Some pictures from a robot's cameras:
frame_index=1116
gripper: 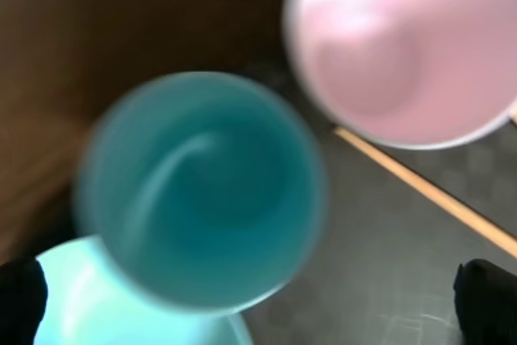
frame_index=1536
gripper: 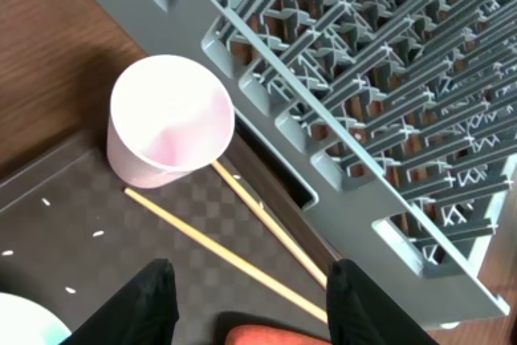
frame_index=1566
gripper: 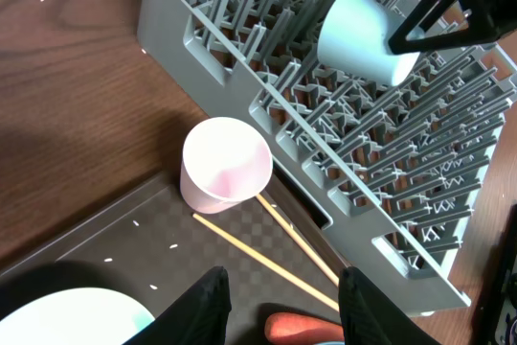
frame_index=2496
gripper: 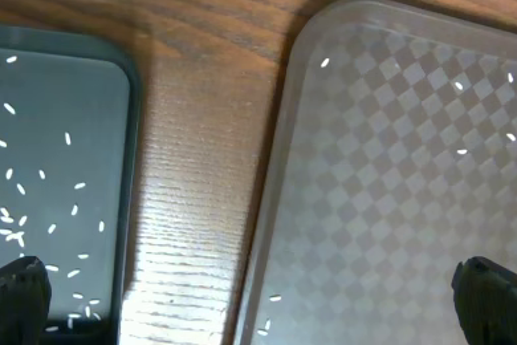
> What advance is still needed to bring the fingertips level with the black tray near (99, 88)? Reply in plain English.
The axial distance from the jaws to the black tray near (99, 88) is 16.4cm.
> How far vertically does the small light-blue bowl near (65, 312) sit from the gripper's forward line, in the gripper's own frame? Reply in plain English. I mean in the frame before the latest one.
In the eye-in-hand camera, the up/down gap between the gripper's aim and the small light-blue bowl near (65, 312) is 11.2cm down.
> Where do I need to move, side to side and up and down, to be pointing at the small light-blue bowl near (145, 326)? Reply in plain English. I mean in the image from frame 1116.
Before approaching the small light-blue bowl near (145, 326), the arm must first move 5.4cm left and 11.2cm down.
